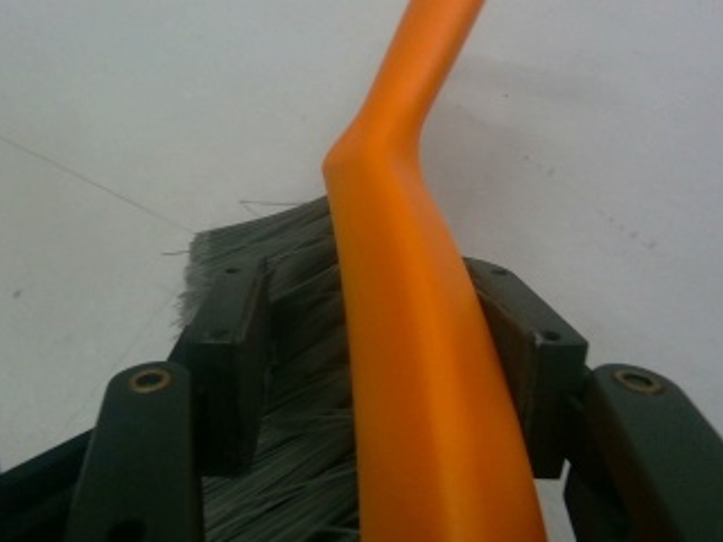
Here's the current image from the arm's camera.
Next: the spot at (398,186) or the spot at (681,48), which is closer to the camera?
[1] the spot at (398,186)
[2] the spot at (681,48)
1
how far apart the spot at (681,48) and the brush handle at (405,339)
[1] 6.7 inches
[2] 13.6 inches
1
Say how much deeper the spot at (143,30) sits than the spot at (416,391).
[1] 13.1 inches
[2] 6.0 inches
2
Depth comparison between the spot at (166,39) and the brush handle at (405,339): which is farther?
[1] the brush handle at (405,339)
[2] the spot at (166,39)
2
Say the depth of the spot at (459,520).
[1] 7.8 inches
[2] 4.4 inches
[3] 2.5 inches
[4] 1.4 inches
3
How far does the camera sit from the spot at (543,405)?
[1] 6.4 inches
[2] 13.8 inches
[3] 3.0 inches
3
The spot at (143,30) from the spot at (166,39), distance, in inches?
0.7 inches.
